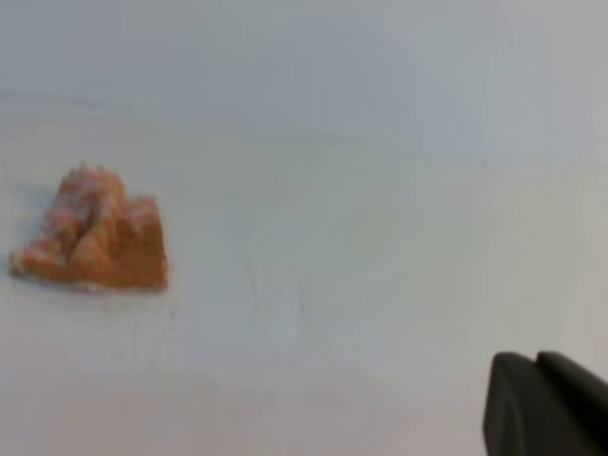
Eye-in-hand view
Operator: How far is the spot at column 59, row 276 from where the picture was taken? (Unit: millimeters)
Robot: That's 359 mm.
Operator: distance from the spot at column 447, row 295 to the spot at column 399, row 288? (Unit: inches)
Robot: Straight line: 1.4 in.
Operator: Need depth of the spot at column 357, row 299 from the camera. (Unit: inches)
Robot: The depth is 15.5 in.
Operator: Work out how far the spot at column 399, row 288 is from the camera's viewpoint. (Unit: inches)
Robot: 16.2 in from the camera.
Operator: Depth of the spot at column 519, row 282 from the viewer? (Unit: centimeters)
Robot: That's 44.3 cm.
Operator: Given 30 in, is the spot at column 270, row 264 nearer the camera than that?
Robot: yes
